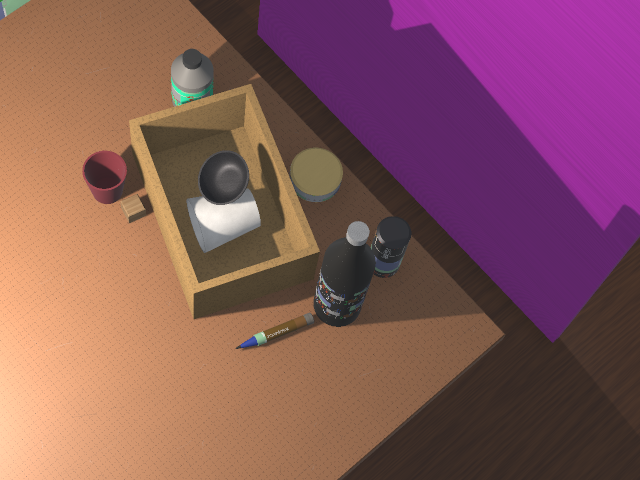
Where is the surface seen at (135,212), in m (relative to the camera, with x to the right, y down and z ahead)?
(-0.290, -0.043, 2.132)

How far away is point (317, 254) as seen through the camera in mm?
2044

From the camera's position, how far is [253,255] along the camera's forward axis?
7.055 ft

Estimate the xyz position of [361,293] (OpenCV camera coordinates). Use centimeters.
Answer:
(6.1, 7.9, 199.9)

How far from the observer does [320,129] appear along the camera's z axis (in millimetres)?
3068

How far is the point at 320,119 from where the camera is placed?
121.16 inches

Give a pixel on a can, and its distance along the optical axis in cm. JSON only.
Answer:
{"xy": [316, 174], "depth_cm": 217.7}

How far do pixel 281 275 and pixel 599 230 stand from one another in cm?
68.4

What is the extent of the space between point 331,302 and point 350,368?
12.9 cm

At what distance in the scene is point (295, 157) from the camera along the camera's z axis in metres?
2.19

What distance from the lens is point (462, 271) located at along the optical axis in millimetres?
2968

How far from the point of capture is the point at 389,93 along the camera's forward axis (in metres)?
2.79

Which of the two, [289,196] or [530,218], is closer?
[289,196]

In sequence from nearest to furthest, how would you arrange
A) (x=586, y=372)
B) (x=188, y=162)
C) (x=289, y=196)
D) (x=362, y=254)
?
(x=362, y=254), (x=289, y=196), (x=188, y=162), (x=586, y=372)

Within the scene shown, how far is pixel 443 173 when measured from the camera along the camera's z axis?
282.3cm

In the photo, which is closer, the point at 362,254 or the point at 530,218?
the point at 362,254

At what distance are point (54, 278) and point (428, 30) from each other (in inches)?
33.25

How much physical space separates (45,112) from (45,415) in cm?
50.7
